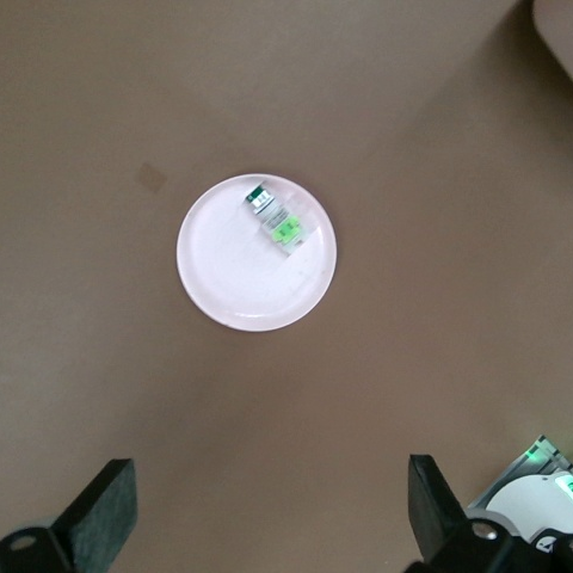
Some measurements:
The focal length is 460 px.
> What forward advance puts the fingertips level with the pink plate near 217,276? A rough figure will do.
39 centimetres
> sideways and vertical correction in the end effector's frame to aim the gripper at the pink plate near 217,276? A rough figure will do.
9 centimetres to the left, 5 centimetres up
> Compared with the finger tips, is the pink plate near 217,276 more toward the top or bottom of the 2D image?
top
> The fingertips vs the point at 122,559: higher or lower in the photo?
higher
